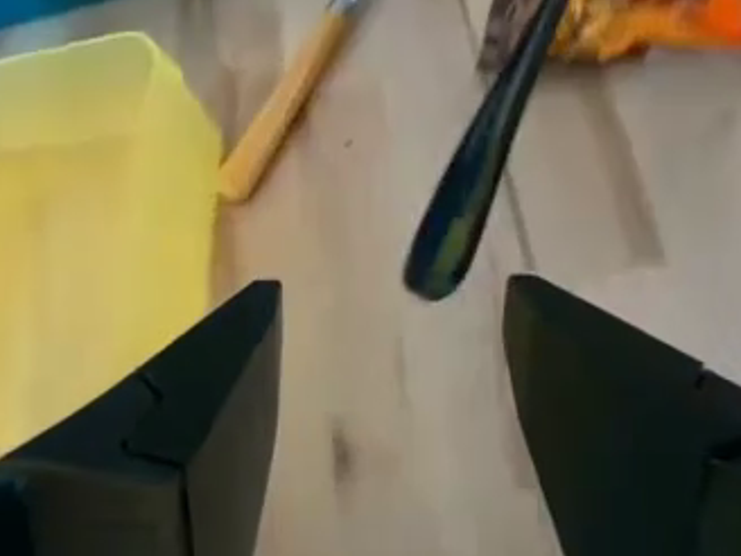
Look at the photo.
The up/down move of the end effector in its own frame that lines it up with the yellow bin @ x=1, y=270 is 11.5 centimetres down.
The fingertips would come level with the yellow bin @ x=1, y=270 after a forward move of 23.6 centimetres.
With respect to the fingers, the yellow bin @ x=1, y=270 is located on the left.
